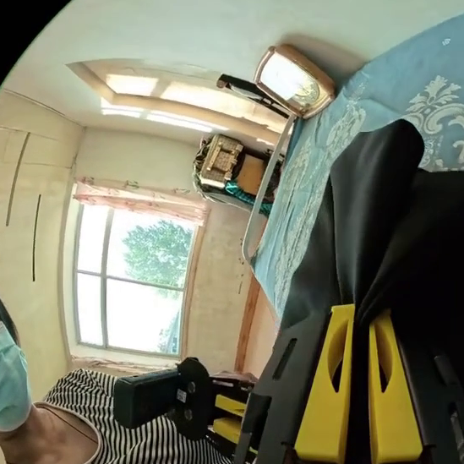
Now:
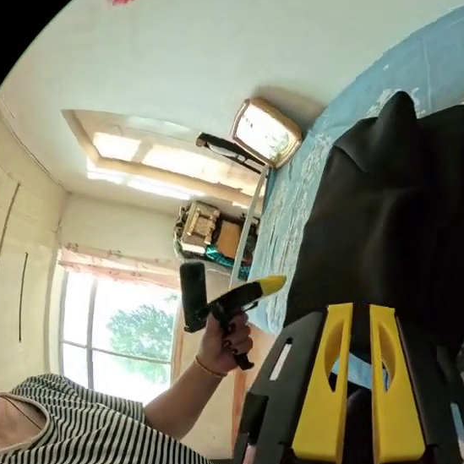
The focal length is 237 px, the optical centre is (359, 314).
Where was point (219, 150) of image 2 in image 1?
[242, 91]
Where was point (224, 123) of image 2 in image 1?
[247, 66]
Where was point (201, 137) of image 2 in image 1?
[222, 78]
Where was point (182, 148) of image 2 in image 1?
[203, 86]
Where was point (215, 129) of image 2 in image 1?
[238, 71]
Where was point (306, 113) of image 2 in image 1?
[342, 66]
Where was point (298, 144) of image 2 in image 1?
[330, 101]
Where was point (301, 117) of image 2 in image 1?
[336, 68]
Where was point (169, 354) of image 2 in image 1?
[183, 282]
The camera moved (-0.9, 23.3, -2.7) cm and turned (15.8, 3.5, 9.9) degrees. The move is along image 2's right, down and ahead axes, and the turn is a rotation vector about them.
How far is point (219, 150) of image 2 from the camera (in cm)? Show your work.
Same point in image 1: (242, 91)
Lens distortion: too large to triangulate
Depth by eye ≈ 126.9 cm
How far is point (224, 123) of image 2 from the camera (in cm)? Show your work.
Same point in image 1: (247, 66)
Lens distortion: too large to triangulate
Depth by eye ≈ 102.6 cm
